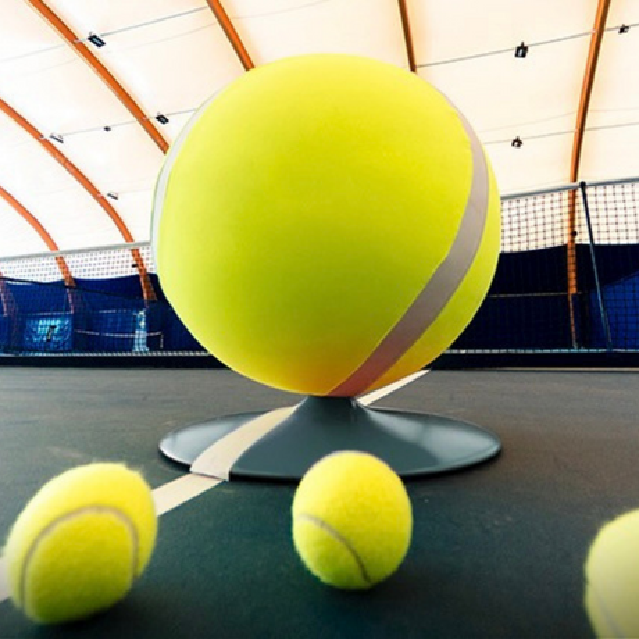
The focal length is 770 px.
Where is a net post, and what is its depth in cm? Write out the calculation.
Location: (596, 268)
Edge pixels: (581, 182), (609, 352)
Apparent size = sqrt((609 - 581)^2 + (352 - 182)^2) = 172 px
Physical size: about 107.0 cm
Depth = focal length * physical size / apparent size = 770 * 107.0 / 172 = 479.0 cm
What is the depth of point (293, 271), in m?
1.603
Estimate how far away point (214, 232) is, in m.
1.650
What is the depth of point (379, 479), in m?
1.239
